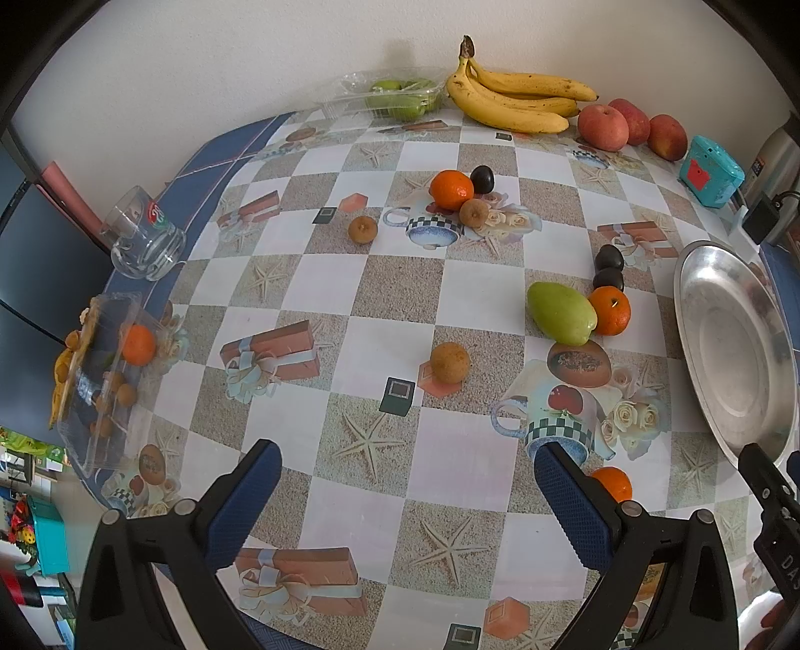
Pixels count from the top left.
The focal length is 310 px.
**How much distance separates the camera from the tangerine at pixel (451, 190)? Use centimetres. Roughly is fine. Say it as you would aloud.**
twenty-four centimetres

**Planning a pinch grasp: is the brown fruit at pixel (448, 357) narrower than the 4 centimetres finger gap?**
yes

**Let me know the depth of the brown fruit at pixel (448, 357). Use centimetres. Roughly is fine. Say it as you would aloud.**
nineteen centimetres

